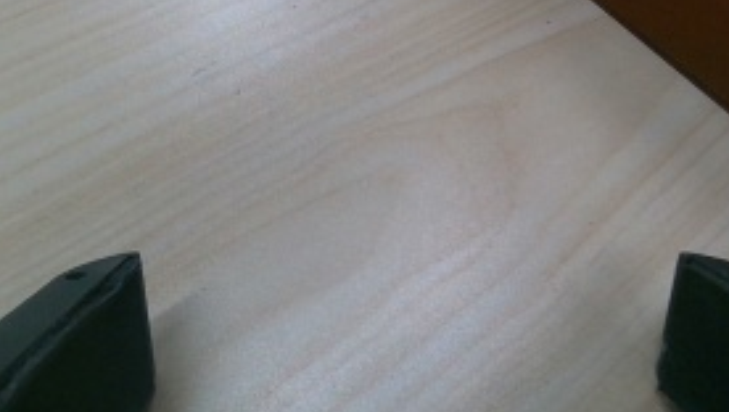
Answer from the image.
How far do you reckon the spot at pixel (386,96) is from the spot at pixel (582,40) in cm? Approx. 5.9 cm.
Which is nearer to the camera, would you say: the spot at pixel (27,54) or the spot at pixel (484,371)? The spot at pixel (484,371).
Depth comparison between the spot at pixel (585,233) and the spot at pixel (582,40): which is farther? The spot at pixel (582,40).
